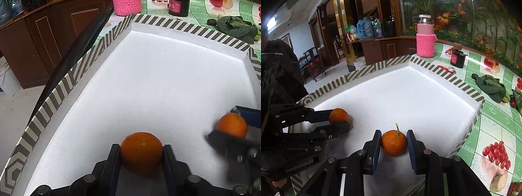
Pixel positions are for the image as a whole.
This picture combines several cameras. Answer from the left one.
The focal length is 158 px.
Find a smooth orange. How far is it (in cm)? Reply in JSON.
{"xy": [141, 155], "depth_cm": 10.2}
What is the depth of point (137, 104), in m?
0.177
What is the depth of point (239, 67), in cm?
22.1
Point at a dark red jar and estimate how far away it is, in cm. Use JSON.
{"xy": [178, 5], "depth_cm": 33.5}
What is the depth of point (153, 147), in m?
0.106
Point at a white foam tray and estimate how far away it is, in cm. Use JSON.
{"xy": [168, 68], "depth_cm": 21.3}
